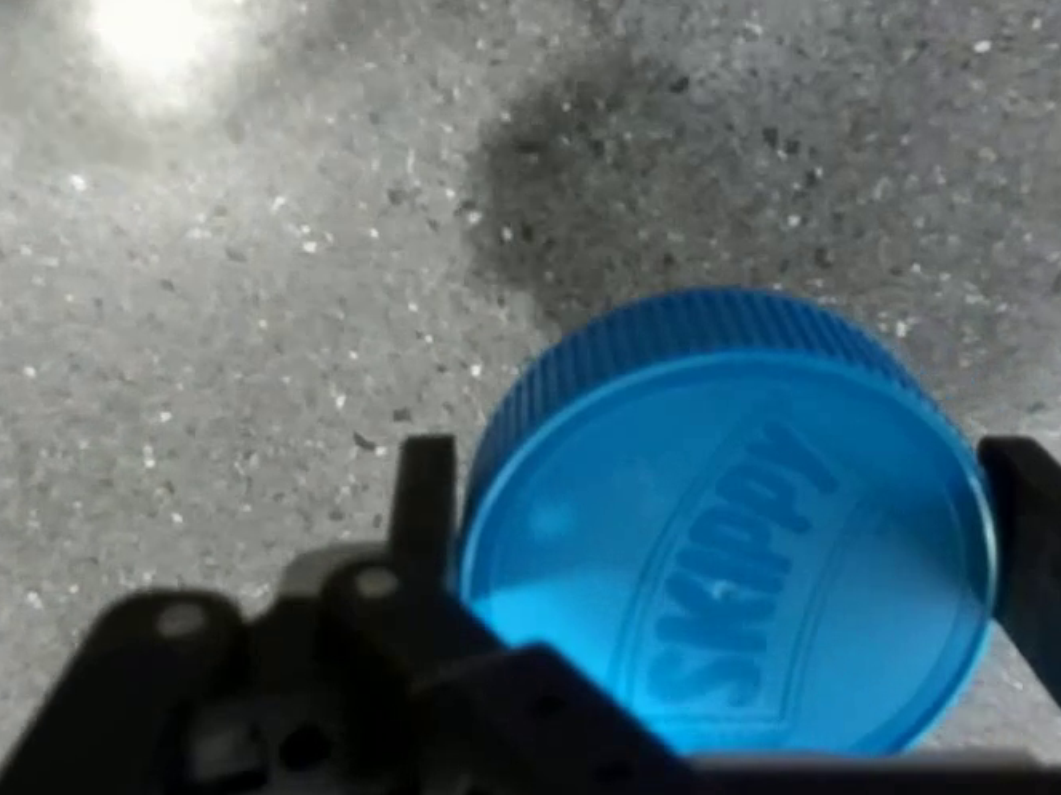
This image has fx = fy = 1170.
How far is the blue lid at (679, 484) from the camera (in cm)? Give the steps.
Physical span ≈ 7.0 cm
Edge pixels: (518, 383), (972, 668)
Span in pixels = √((972 − 518)² + (668 − 383)²) = 536 px
Distance from the camera = focal length × physical span / span in pixels = 1170 × 7.0 / 536 = 15.3 cm
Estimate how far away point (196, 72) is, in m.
0.199
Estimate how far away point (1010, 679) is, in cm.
25.2
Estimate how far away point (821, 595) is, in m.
0.149
